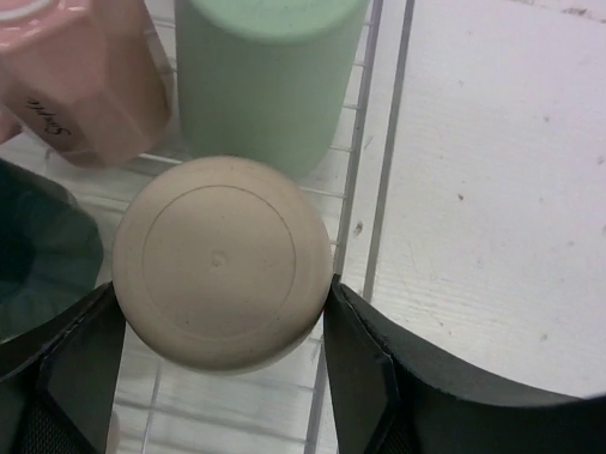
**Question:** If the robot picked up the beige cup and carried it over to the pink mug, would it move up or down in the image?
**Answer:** up

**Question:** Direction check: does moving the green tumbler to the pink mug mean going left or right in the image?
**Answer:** left

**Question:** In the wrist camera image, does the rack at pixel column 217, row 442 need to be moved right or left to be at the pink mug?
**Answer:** left

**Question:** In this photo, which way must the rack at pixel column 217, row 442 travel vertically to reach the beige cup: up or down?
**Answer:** up

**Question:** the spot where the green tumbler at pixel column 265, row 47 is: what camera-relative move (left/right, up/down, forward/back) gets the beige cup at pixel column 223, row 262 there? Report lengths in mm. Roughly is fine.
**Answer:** 12 to the right, 60 up and 3 forward

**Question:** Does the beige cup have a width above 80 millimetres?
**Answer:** no

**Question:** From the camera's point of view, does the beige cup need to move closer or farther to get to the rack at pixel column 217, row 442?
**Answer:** farther

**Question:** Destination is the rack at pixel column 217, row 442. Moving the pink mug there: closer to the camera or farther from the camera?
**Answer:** farther

